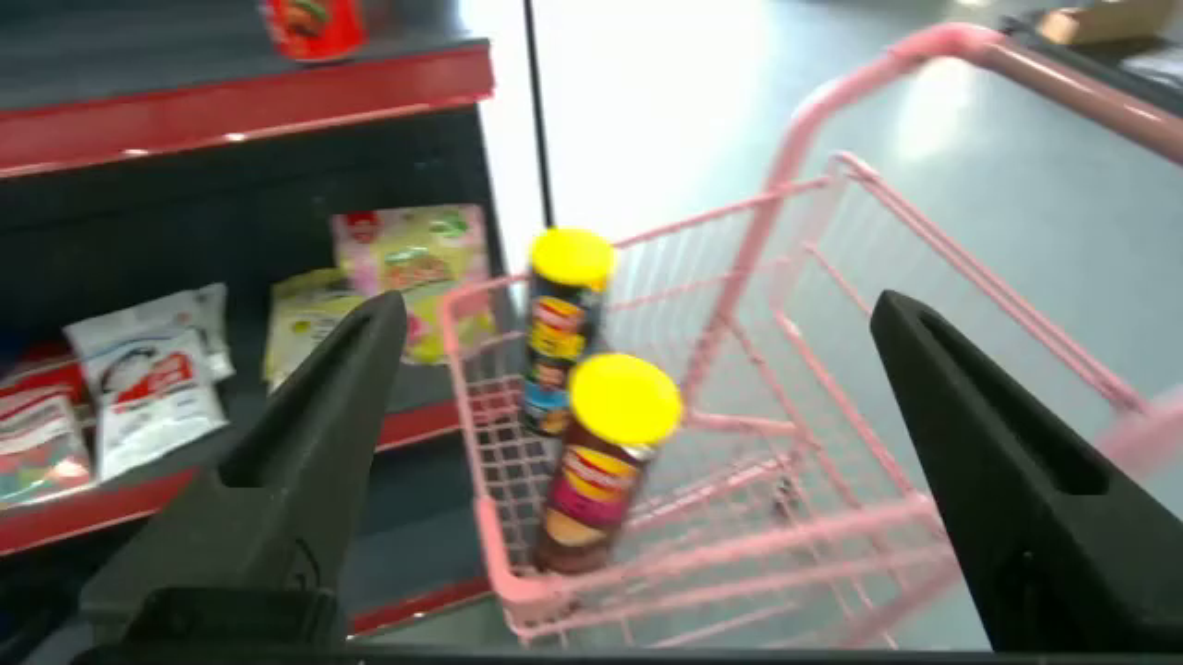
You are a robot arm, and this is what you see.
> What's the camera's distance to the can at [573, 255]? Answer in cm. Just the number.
46.5
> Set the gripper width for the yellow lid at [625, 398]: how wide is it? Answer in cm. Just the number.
6.6
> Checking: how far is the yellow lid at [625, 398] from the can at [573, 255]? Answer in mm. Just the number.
155
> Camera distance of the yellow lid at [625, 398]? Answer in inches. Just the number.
13.7
